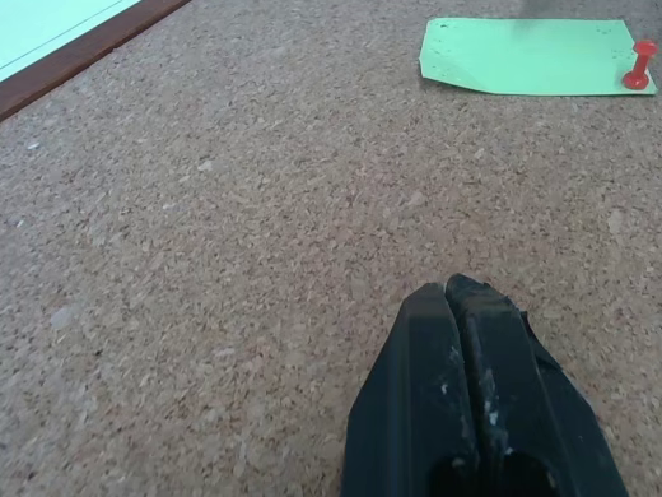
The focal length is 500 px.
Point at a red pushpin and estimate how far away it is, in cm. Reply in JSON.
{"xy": [639, 64], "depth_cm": 15.3}
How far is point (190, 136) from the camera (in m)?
0.152
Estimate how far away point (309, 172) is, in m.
0.139
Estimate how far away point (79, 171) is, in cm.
14.3
